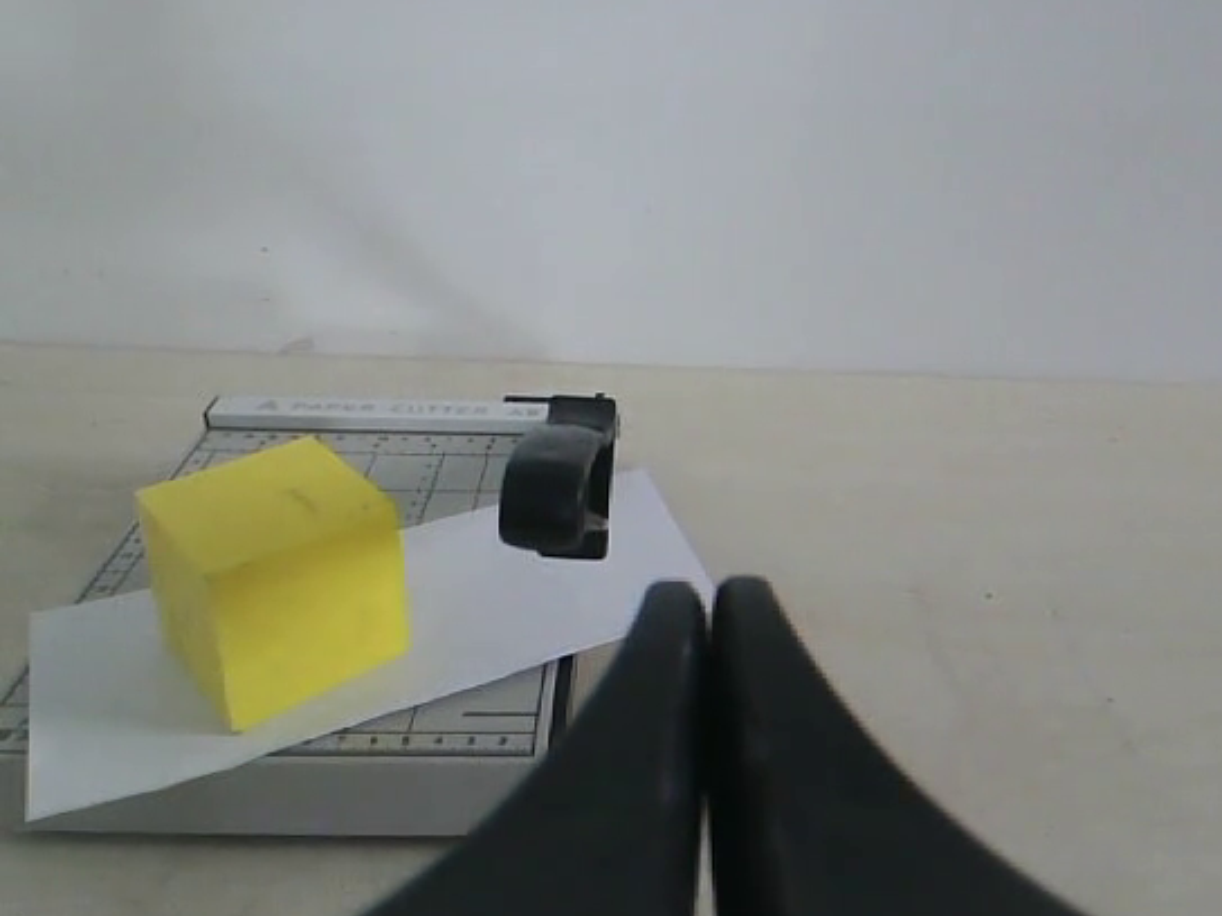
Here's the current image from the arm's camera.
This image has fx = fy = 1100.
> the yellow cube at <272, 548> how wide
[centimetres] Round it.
8cm
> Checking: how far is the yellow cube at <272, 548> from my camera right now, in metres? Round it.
0.33m
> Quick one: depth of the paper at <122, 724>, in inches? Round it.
14in
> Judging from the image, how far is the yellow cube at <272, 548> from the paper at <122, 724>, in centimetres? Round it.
8cm
